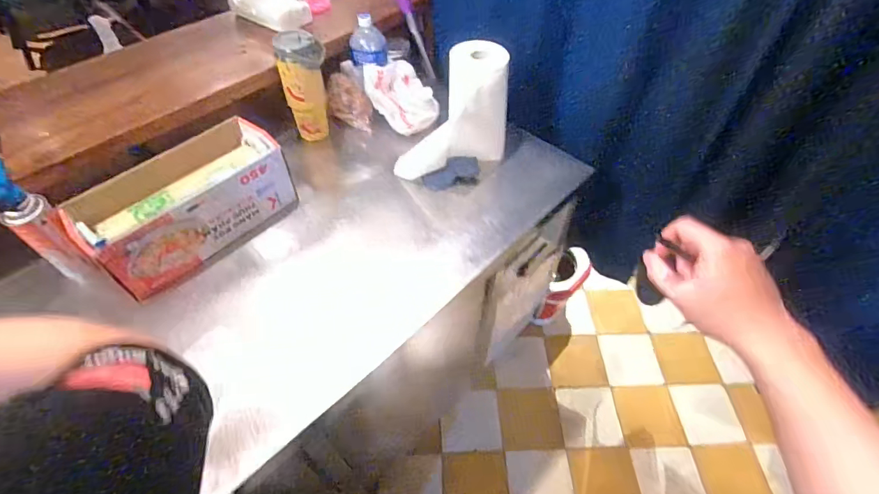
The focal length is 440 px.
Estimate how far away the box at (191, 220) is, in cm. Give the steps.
Endpoints: (83, 251), (282, 150)
Real size ~ 44.3 cm
Size in pixels = sqrt((282 - 83)**2 + (251 - 150)**2) = 223 px
Distance = focal length * real size / size in pixels = 440 * 44.3 / 223 = 87.4 cm
